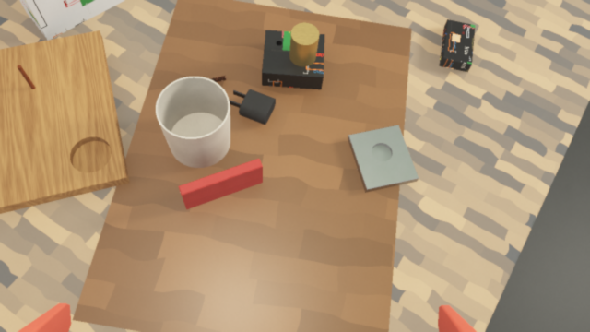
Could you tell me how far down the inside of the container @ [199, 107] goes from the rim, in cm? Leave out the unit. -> 5.9
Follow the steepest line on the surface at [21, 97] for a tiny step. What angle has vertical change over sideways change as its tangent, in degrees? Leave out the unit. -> 0
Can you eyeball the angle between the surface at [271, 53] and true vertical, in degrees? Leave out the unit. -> 90
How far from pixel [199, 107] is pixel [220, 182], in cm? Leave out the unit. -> 9.9
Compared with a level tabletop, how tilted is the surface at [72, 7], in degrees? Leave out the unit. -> 90
